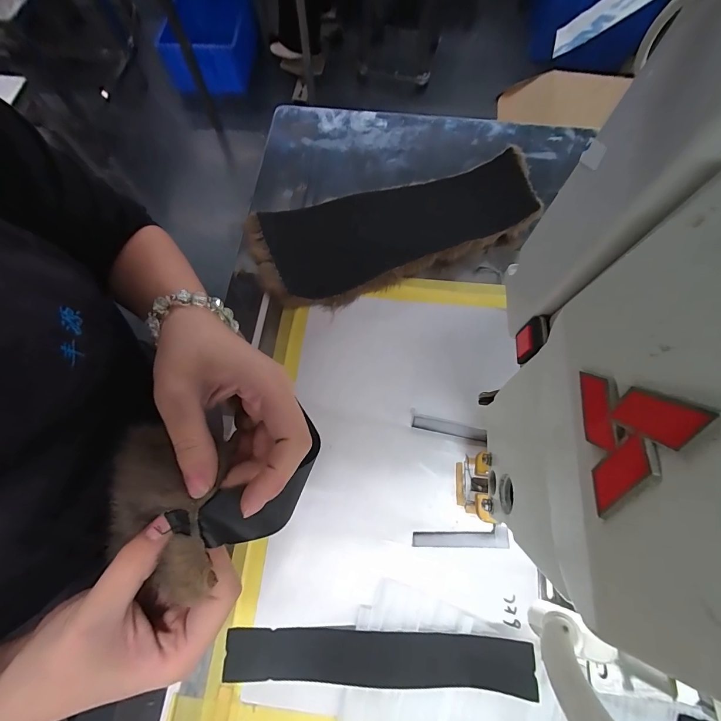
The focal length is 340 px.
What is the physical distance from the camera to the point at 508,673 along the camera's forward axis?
21.9 cm

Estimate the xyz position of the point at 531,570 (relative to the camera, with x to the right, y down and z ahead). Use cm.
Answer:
(12.4, 15.3, 24.9)

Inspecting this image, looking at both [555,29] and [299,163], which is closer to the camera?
[299,163]

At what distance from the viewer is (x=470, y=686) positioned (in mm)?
222

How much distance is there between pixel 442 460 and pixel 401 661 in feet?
0.440

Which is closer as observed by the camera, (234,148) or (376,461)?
(376,461)

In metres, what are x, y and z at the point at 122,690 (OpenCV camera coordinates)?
(-0.116, 0.160, 0.166)

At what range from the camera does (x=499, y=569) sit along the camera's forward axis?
9.85 inches

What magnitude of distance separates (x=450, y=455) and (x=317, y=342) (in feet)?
0.485

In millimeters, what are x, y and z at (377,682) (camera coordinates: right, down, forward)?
(11, 209, 222)

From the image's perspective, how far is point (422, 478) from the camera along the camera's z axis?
27.1 cm

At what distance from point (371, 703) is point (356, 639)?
34 millimetres

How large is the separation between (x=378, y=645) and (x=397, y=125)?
1.593ft

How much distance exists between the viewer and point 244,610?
24.3 centimetres

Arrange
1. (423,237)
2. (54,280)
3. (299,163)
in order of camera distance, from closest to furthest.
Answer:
(54,280) → (423,237) → (299,163)

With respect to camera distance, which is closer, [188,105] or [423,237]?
[423,237]

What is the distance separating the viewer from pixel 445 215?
33.4 cm

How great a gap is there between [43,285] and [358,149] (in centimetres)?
32.2

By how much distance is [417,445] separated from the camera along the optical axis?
28.0cm

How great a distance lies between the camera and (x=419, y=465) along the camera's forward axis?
0.900 ft

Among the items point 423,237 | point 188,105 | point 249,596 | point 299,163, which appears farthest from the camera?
point 188,105

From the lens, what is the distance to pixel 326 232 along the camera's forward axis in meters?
0.346

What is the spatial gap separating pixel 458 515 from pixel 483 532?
0.068 feet
